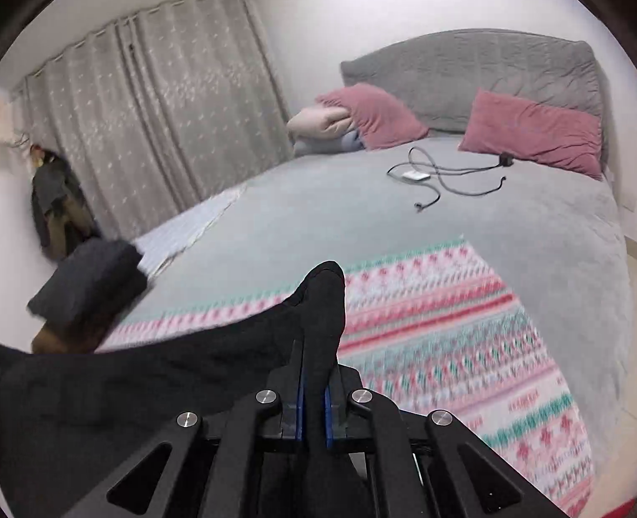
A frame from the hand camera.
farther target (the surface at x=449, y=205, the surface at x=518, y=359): The surface at x=449, y=205.
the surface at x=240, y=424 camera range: 60 mm.
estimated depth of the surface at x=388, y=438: 55 mm.
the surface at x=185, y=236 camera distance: 860 mm.
